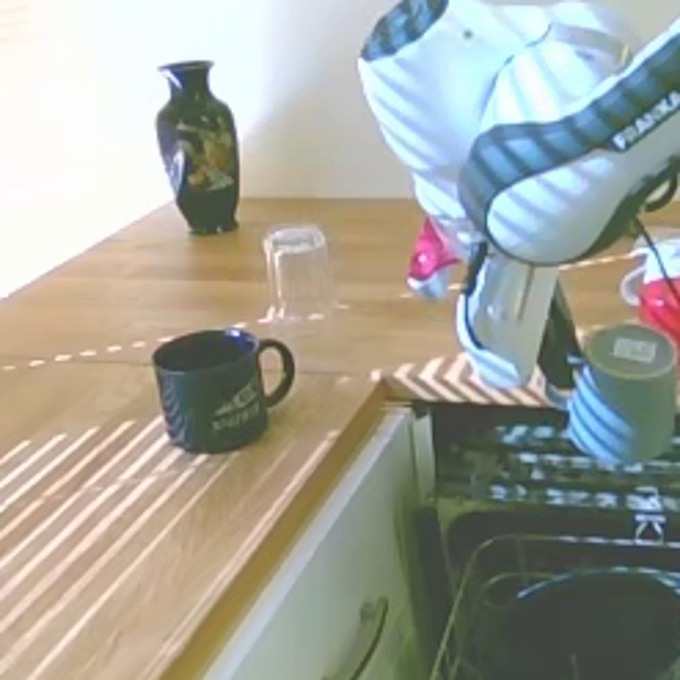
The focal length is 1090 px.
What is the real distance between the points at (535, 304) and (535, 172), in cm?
22.4
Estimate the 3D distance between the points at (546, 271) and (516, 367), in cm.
9.9
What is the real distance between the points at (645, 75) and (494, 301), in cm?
23.3
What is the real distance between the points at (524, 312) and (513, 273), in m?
0.032
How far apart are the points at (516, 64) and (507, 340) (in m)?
0.196
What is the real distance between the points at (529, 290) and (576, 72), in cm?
20.5
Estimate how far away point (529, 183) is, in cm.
60.5
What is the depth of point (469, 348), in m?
0.773
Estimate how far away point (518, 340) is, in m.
0.782
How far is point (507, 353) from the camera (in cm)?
76.7
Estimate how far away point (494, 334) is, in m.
0.757
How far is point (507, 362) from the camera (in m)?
0.772
